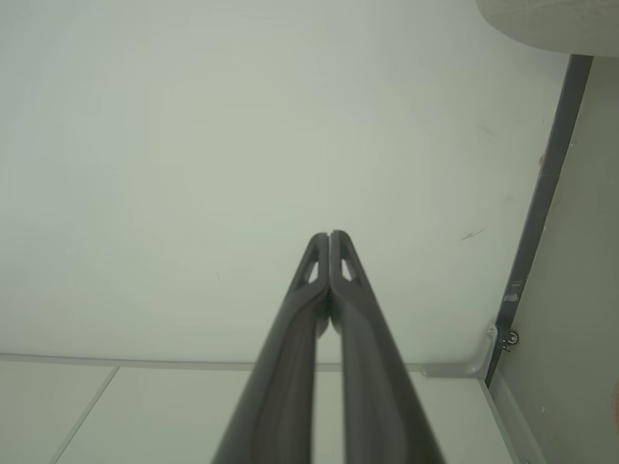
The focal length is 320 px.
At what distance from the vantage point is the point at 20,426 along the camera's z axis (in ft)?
2.761

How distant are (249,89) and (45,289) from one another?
33.19 inches

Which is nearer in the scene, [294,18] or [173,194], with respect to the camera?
[294,18]

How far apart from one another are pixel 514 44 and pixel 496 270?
1.764 ft

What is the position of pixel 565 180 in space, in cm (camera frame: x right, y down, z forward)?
(56.5, -11.3, 69.0)

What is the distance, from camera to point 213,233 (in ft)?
2.698

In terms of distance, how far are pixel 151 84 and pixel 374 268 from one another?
67.1cm

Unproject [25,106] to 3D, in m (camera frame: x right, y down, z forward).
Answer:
(-0.618, -0.273, 0.679)

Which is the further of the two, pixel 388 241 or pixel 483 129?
pixel 388 241

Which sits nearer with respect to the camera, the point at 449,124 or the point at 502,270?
the point at 449,124

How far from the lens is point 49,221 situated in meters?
0.815

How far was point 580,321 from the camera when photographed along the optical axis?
0.659 m

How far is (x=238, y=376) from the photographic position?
0.997m

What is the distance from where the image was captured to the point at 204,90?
657 millimetres

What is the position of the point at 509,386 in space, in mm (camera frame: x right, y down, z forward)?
(594, 461, 933)

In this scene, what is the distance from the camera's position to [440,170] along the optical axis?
0.722m

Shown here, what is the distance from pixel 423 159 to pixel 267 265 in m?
0.473

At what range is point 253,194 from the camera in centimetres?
77.0

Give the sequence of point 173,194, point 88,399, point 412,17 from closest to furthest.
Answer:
1. point 412,17
2. point 173,194
3. point 88,399

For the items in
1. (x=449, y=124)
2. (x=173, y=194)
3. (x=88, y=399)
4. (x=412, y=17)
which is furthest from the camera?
(x=88, y=399)

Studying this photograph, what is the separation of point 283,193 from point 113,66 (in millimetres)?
431

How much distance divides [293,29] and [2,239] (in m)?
0.926

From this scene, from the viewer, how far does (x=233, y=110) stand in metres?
0.676
